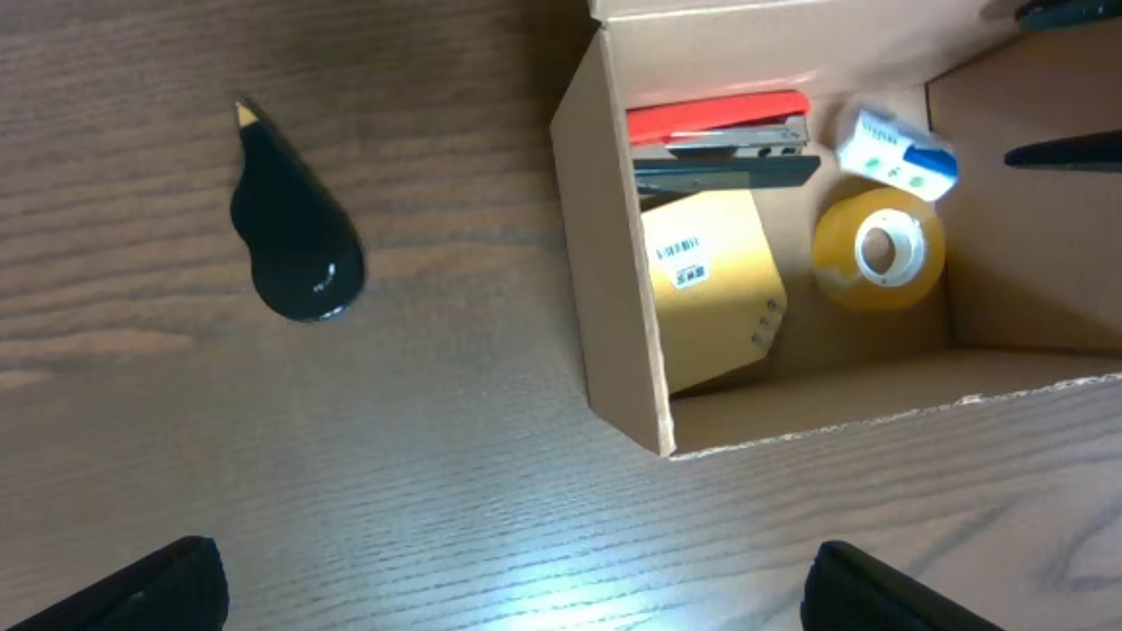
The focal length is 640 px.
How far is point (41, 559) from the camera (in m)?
0.272
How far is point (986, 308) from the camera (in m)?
0.288
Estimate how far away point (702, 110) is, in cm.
27.2
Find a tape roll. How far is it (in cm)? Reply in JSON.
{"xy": [887, 217], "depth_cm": 28.6}
